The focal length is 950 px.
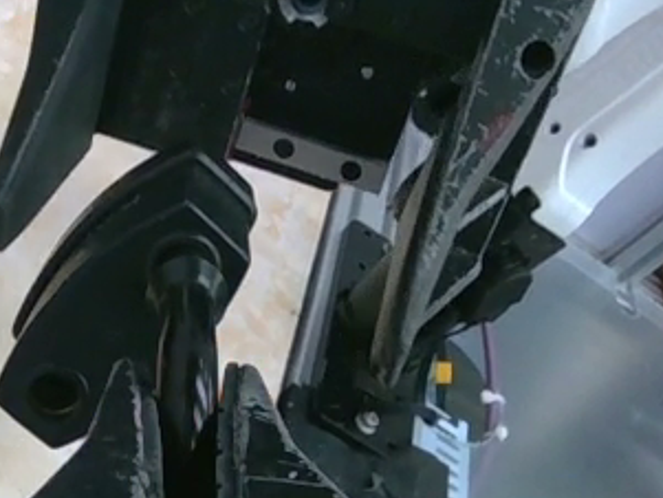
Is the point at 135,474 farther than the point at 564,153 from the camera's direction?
No

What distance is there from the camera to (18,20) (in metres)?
0.620

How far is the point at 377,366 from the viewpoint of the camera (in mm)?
212

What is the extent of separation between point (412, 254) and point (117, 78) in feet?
0.343

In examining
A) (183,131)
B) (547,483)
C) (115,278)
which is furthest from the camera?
(547,483)

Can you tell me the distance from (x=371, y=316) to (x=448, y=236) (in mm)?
387

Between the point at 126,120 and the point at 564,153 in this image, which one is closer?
the point at 126,120

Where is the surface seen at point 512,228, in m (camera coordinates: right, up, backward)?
(0.092, 0.011, -0.517)

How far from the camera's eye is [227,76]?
0.258 m

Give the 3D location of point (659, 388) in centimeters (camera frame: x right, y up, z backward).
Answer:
(26.9, -11.7, -83.8)

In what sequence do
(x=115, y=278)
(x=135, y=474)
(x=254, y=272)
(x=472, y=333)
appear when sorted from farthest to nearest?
(x=472, y=333)
(x=254, y=272)
(x=115, y=278)
(x=135, y=474)

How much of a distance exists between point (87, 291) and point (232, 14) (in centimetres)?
10.9

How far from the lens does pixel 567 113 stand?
0.508 m

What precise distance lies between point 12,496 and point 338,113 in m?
0.239

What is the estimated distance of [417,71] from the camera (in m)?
0.265

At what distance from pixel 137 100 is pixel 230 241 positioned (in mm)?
107

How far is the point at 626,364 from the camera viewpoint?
83.4cm

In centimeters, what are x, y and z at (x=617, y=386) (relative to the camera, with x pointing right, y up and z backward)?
(22.4, -11.0, -79.7)

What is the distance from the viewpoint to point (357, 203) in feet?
2.403

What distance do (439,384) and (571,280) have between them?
0.884 ft

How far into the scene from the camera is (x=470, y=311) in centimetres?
55.5

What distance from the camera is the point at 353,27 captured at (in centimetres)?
25.4

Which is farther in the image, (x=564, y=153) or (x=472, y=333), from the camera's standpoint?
(x=472, y=333)
